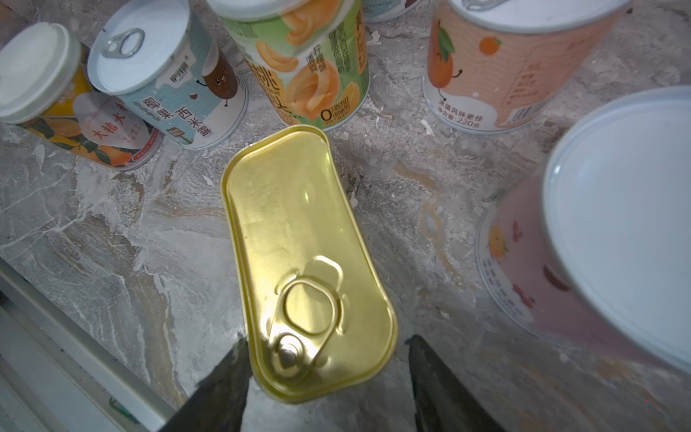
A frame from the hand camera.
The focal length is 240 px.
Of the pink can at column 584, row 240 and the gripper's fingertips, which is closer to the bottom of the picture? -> the gripper's fingertips
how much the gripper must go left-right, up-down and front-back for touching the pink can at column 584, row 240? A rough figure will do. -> 0.07 m right, 0.05 m up, 0.01 m back
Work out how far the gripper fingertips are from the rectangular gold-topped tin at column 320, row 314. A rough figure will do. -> 0.02 m
